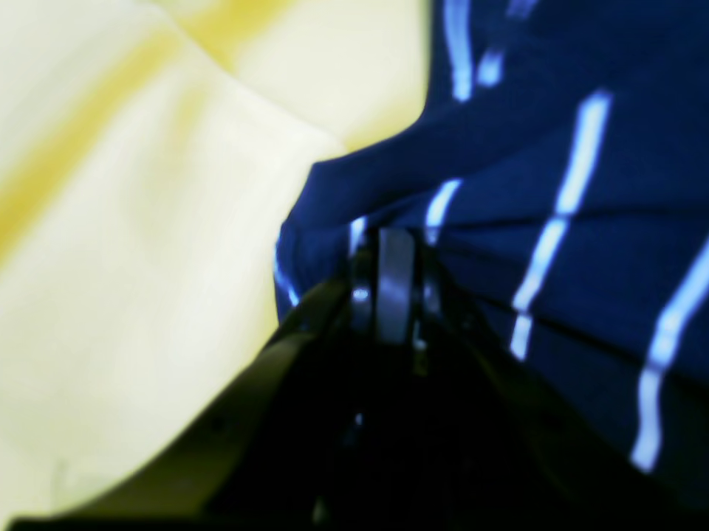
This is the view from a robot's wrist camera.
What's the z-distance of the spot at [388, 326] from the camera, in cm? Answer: 9.6 centimeters
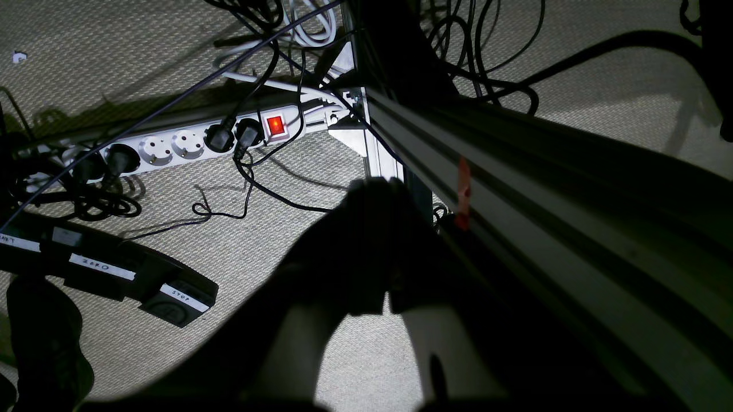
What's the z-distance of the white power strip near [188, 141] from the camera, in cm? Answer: 44.2 centimeters
